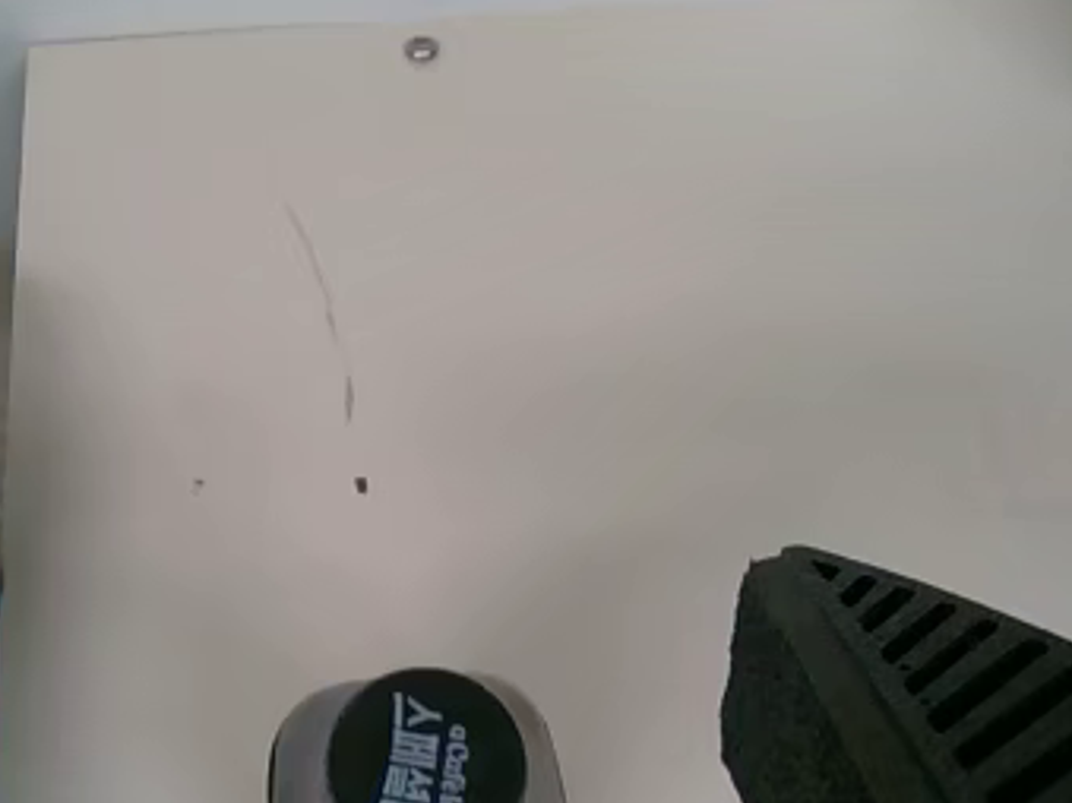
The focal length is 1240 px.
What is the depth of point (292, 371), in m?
0.452
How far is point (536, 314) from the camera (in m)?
0.461
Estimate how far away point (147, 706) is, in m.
0.399
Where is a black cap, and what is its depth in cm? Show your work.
Position in the image: (422, 747)
Edges: (330, 765), (526, 765)
Size in the image = 526 − 330 = 196 px
True size ≈ 3.5 cm
Depth = focal length × true size / size in the image = 1240 × 3.5 / 196 = 22.1 cm
